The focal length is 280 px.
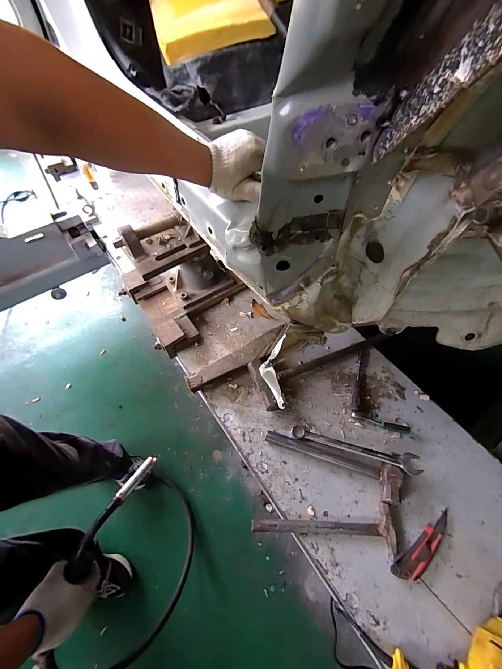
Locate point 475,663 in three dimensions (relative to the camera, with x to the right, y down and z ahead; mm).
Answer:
(378, 553, 478)

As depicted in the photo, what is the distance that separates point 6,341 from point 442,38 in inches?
75.61

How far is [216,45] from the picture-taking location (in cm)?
68.4

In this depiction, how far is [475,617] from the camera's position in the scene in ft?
1.769

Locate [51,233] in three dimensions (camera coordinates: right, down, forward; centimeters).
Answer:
(-81.1, -41.2, 115.5)

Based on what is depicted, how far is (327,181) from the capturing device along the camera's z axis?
29.7 cm

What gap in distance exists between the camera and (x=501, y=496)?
2.132 feet

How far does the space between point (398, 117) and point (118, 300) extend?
1663 mm

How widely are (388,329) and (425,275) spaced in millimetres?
98

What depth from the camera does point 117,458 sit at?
100.4 cm

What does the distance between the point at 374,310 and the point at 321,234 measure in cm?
14.4

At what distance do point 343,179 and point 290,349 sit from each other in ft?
0.900

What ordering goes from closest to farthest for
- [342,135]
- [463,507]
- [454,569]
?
[342,135] < [454,569] < [463,507]

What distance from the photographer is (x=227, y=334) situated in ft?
2.903

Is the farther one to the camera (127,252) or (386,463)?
(127,252)

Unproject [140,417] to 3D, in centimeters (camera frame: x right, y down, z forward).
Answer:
(-49.3, 37.2, 126.7)

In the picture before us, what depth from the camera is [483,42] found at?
153mm

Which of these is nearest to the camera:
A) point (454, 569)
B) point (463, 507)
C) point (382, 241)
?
point (382, 241)

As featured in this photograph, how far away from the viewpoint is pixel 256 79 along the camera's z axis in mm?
758

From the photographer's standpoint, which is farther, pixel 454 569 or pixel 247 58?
pixel 247 58

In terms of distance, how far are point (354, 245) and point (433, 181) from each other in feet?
0.384

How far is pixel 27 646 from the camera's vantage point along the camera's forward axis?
0.412 metres
